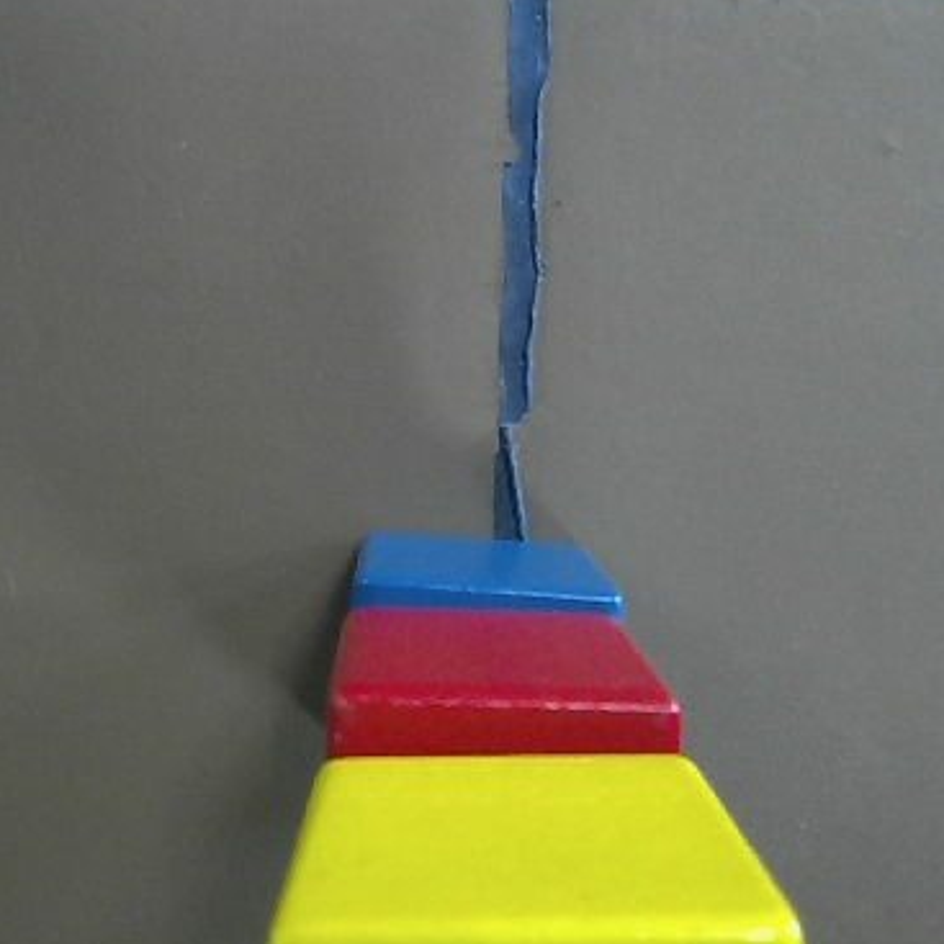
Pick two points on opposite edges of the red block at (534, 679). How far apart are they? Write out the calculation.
Real size: about 4.9 cm
Opposite edges: (332, 683), (658, 678)
Apparent size = sqrt((658 - 332)^2 + (683 - 678)^2) = 326 px
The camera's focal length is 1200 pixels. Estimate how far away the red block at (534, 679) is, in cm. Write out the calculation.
Distance from the camera = focal length * real size / apparent size = 1200 * 4.9 / 326 = 18.0 cm
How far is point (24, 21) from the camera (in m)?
0.259
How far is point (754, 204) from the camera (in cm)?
26.7
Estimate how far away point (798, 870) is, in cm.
27.6
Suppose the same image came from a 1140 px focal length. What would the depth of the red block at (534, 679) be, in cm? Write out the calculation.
Distance from the camera = focal length * real size / apparent size = 1140 * 4.9 / 326 = 17.1 cm
